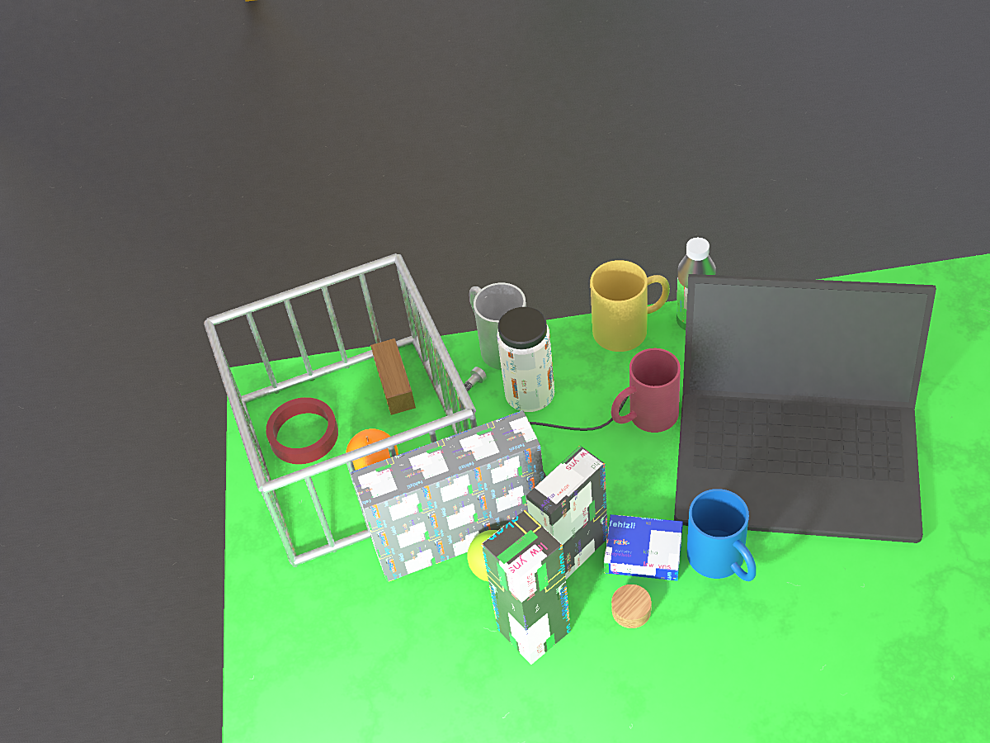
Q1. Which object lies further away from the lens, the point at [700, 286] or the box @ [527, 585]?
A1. The point at [700, 286]

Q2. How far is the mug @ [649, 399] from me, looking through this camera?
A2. 167 centimeters

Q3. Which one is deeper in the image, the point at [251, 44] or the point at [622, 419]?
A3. The point at [251, 44]

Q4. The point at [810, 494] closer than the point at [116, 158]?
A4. Yes

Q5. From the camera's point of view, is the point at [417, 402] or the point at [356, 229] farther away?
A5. The point at [356, 229]

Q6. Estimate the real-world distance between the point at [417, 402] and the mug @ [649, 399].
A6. 33 centimeters

